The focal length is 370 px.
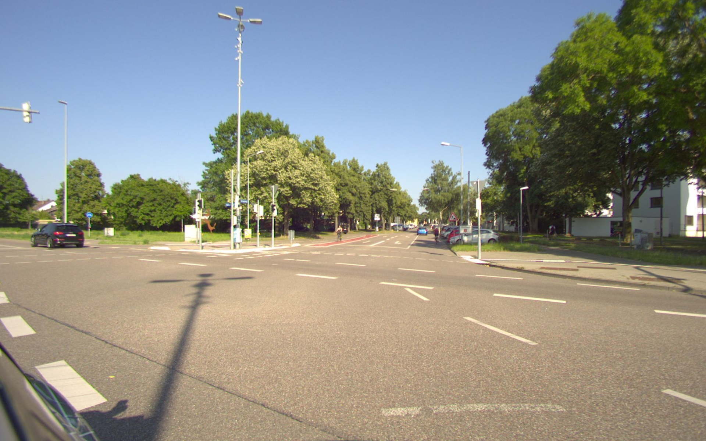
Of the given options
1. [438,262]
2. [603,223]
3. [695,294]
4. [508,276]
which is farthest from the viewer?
[603,223]

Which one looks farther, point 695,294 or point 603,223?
point 603,223

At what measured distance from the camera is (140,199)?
65701 mm

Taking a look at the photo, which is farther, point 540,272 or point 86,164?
point 86,164

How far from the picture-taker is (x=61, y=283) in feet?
30.5

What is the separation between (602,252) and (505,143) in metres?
39.0

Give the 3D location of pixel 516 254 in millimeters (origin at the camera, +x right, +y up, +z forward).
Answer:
(10099, -2019, 21954)

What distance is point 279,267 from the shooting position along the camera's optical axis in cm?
1371

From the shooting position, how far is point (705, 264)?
14.7m

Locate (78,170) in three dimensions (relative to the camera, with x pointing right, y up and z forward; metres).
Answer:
(-56.76, 10.02, 77.25)

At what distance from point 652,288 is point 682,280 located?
2.08 meters

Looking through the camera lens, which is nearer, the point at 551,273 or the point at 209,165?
the point at 551,273

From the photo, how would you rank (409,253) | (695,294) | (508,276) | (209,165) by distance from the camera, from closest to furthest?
(695,294) → (508,276) → (409,253) → (209,165)

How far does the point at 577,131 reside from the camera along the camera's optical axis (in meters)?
29.8

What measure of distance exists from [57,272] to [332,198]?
30.5 metres

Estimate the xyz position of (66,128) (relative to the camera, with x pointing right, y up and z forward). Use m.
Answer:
(-25.04, 7.82, 32.63)

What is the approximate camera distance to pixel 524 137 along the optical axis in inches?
2167

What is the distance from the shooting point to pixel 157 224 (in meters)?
66.7

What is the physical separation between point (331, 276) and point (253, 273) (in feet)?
8.33

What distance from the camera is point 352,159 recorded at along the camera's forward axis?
72239mm

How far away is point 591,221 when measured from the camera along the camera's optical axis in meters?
51.2

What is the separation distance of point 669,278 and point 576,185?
1273 inches

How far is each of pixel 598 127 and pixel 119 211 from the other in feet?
232
